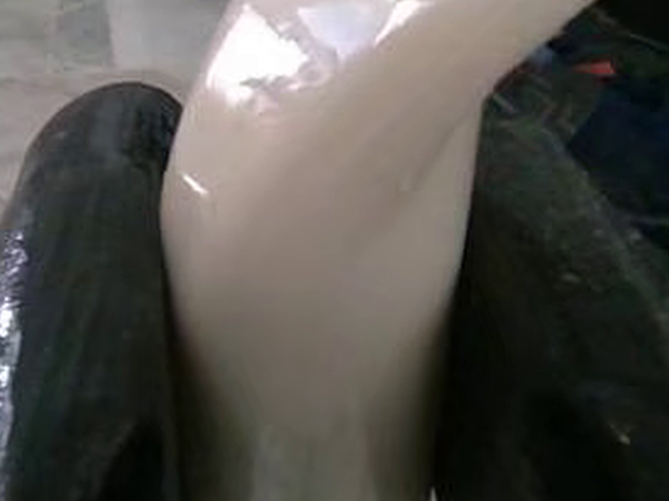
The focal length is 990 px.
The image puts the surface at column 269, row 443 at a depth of 72 mm.
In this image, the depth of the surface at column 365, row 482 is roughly 76 mm.
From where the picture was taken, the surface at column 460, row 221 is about 66 mm away.
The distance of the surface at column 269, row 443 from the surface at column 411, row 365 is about 12 mm.
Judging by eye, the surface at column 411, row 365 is 70 mm from the camera.
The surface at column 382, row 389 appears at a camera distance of 70 mm.
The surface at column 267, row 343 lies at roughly 66 mm from the camera.
